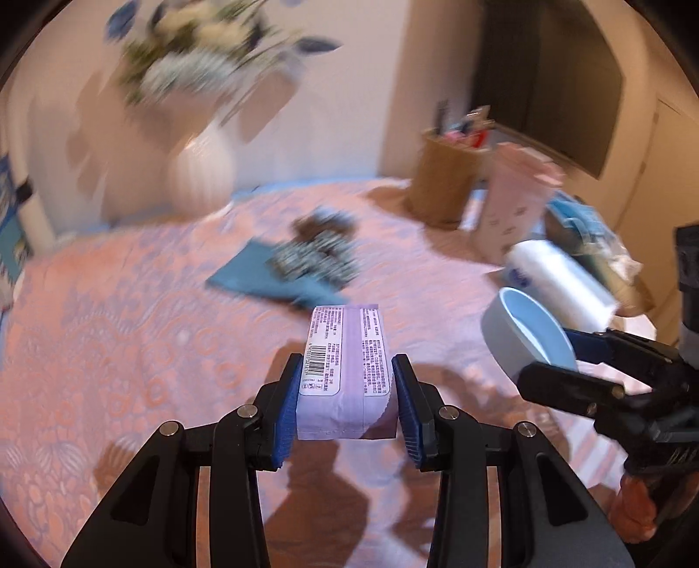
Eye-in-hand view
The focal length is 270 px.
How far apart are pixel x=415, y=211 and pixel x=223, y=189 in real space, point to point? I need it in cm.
Estimated: 25 cm.
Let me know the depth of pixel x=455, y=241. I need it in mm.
Estimated at 322 mm.
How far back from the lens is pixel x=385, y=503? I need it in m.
0.12 m or so.
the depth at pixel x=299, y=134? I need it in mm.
365 mm.
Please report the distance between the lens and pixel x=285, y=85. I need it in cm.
Looks like 30 cm.
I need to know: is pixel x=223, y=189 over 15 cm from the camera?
yes
